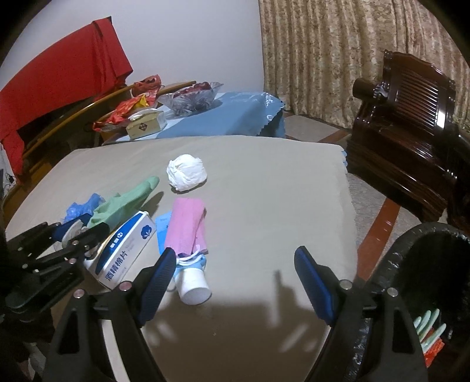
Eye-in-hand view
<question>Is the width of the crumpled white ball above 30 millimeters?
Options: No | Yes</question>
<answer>Yes</answer>
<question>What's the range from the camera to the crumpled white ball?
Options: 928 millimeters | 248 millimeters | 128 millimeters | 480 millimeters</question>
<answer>248 millimeters</answer>
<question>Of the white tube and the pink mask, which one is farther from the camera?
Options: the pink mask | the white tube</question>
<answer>the pink mask</answer>
